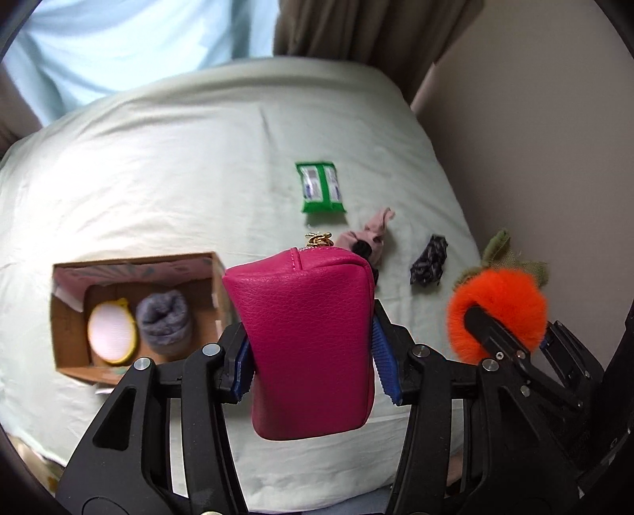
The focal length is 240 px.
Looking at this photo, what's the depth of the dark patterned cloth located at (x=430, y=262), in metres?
About 0.38 metres.
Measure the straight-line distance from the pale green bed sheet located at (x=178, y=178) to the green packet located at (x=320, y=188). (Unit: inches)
Looks like 11 inches.
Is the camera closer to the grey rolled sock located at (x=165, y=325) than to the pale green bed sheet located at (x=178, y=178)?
yes
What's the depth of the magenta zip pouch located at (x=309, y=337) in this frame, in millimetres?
That's 83 millimetres.
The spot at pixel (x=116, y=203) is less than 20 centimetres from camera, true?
no
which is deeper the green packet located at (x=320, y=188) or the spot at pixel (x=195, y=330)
The green packet located at (x=320, y=188) lies farther out.
